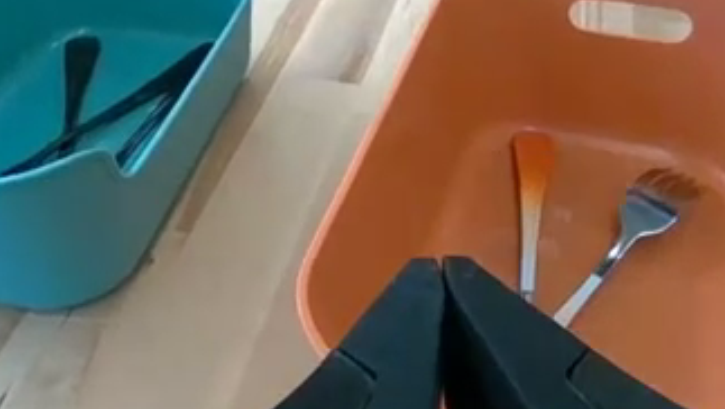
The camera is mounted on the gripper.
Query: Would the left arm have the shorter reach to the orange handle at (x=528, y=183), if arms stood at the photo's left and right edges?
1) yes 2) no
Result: 2
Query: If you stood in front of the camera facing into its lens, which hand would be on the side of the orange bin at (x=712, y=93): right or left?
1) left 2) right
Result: 1
